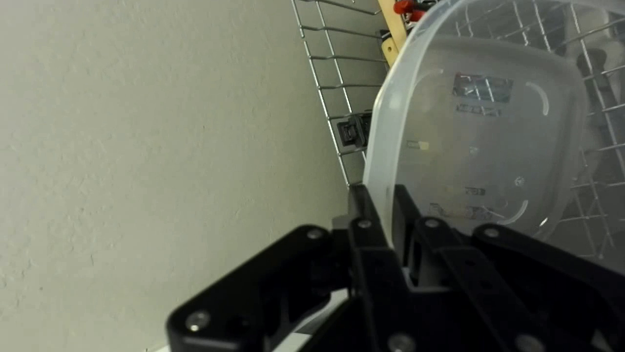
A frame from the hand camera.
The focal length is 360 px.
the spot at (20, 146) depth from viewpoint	13.2 in
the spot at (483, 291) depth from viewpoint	3.5 in
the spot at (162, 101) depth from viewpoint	17.3 in
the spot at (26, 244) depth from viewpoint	12.6 in
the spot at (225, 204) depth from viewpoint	18.3 in
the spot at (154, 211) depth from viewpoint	15.8 in
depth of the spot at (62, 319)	12.8 in
